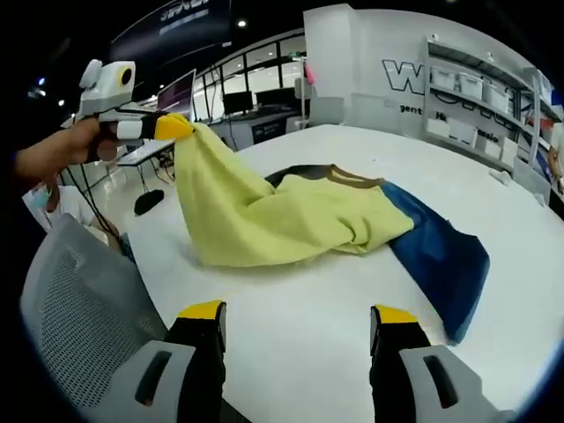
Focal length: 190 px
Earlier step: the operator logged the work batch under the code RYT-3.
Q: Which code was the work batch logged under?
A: RYT-3
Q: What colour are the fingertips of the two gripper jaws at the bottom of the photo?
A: Yellow
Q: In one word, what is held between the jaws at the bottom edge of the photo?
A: Nothing
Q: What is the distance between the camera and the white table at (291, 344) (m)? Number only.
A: 0.144
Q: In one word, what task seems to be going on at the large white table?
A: Folding
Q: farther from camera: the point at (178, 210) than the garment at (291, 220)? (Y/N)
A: Y
